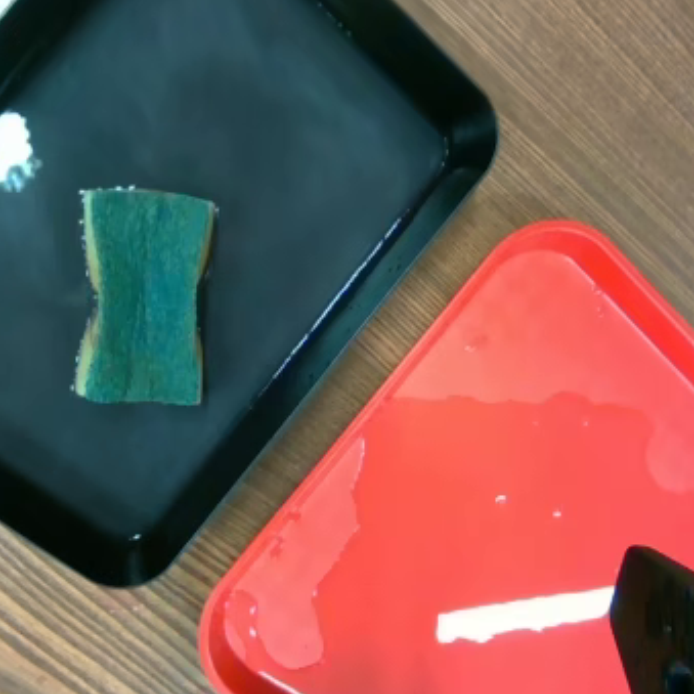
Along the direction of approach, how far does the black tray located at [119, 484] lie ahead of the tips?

approximately 18.4 centimeters

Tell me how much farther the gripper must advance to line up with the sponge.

approximately 19.2 centimeters

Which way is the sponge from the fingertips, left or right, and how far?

5.9 centimeters to the left

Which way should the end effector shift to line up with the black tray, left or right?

left

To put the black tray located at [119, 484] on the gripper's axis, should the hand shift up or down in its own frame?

down

